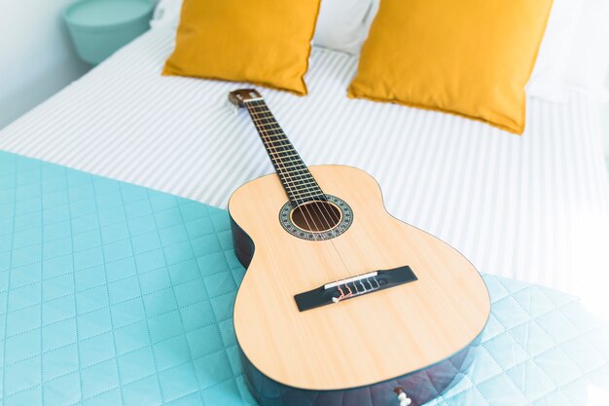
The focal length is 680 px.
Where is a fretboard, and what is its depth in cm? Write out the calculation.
Position in the image: (284, 156)
Opposite edges: (252, 100), (309, 200)
Span in the image = √((309 - 252)² + (200 - 100)²) = 115 px
Real span ≈ 22.0 cm
Depth = focal length × real span / span in the image = 680 × 22.0 / 115 = 130.1 cm
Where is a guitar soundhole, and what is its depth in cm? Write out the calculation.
Position in the image: (317, 218)
Opposite edges: (279, 221), (352, 215)
Span in the image = √((352 - 279)² + (221 - 215)²) = 73 px
Real span ≈ 12.9 cm
Depth = focal length × real span / span in the image = 680 × 12.9 / 73 = 120.2 cm
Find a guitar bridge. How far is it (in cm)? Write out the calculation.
Position in the image: (354, 287)
Opposite edges: (296, 303), (412, 272)
Span in the image = √((412 - 296)² + (303 - 272)²) = 120 px
Real span ≈ 18.8 cm
Depth = focal length × real span / span in the image = 680 × 18.8 / 120 = 106.5 cm
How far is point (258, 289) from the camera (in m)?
1.064
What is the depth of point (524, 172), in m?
1.386
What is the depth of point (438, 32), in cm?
146.1
